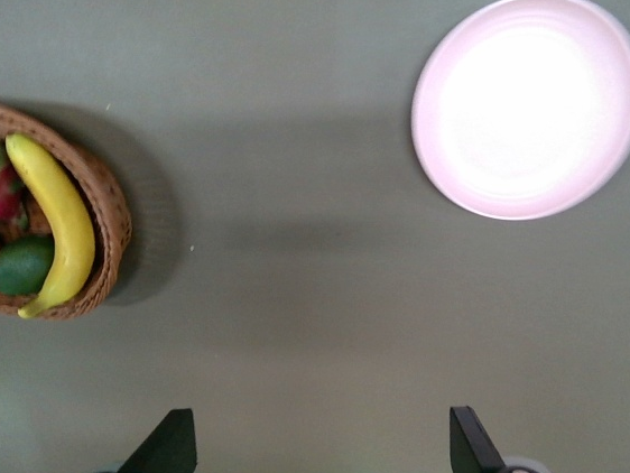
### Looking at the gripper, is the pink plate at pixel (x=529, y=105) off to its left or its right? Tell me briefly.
Going by the photo, right.

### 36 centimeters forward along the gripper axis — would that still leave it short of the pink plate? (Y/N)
N

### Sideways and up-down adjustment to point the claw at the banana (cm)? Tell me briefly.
Roughly 30.5 centimeters to the left and 6.2 centimeters up.

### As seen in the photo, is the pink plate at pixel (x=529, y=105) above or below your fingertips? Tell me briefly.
In the photo, the pink plate at pixel (x=529, y=105) is above the fingertips.

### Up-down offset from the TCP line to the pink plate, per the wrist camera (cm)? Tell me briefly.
Offset is 17.2 centimeters up.

